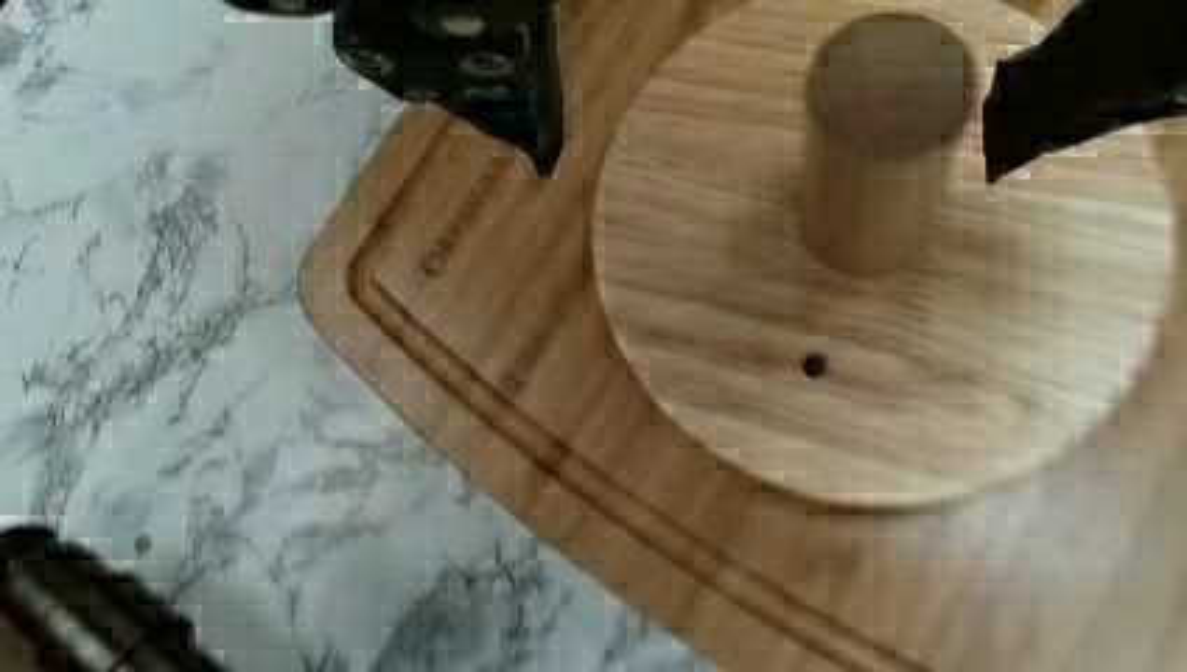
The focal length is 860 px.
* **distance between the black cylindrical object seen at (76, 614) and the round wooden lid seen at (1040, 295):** 23 centimeters
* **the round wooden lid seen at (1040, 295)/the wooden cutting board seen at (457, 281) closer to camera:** the round wooden lid
